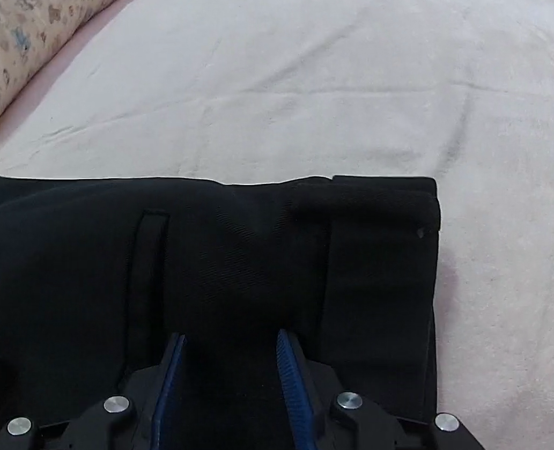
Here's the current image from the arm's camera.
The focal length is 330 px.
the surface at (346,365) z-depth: 9.4 centimeters
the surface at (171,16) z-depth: 39.9 centimeters
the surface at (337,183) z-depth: 11.3 centimeters
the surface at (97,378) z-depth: 10.6 centimeters
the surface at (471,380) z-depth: 11.5 centimeters
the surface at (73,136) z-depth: 27.4 centimeters
